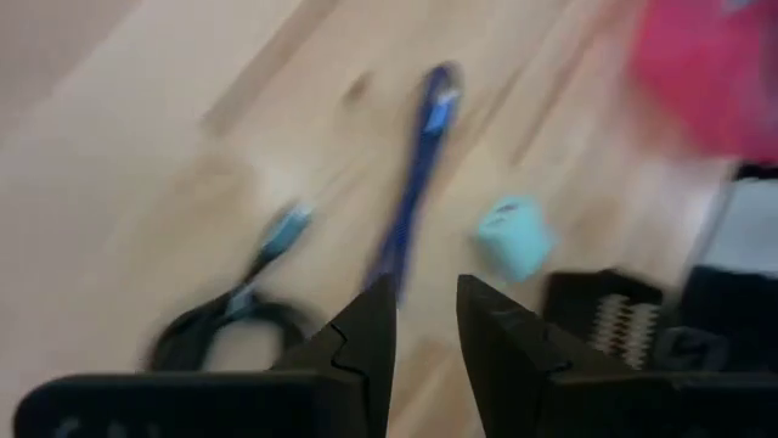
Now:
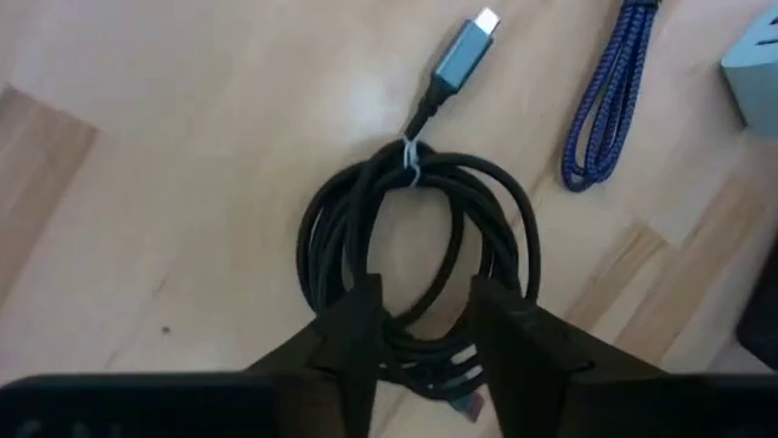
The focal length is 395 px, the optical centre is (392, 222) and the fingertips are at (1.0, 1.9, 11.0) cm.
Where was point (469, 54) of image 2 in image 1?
[288, 233]
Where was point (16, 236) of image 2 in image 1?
out of view
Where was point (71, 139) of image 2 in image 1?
out of view
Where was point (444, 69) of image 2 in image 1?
[267, 245]
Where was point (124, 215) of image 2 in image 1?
out of view
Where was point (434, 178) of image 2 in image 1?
[265, 311]
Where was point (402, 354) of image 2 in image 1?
out of view
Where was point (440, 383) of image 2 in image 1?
out of view
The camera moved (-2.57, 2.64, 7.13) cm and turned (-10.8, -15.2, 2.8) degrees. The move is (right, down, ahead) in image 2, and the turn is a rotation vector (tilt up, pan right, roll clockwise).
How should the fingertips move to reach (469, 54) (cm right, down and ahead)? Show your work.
Same point in image 1: (288, 233)
Lens distortion: small
Corrected for the turn = (288, 233) rotated by (10.8, 15.2, -2.8) degrees = (394, 161)
Shift in y = 161 - 54 = 107 px
Pixels from centre = 161 - 222 = -61 px
Depth = (focal length * move down - pixels from centre * move ahead) / shift = (395 * 2.64 - (-61) * 7.13) / 107 = (1042.8 - (-434.93)) / 107 = 1477.73 / 107 = 13.8 cm
Right of the camera = (x - centre x) * depth / focal length = (469 - 392) * 13.8 / 395 = 2.7 cm
Down from the camera = (y - centre y) * depth / focal length = (54 - 222) * 13.8 / 395 = -5.9 cm
From the fingertips = (right, down, depth) - fingertips = (2.7, -5.9, 13.8) - (1.0, 1.9, 11.0) = (1.7, -7.8, 2.8) cm
Between the fingers? no
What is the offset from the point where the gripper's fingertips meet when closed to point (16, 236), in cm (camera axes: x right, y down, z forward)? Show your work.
Same point in image 1: out of view, so can't triangulate
Depth ~ 12.1 cm
Right of the camera ~ -11.7 cm
Down from the camera ~ 0.4 cm
From the fingertips = (right, down, depth) - fingertips = (-11.7, 0.4, 12.1) - (1.0, 1.9, 11.0) = (-12.7, -1.5, 1.1) cm
Between the fingers? no
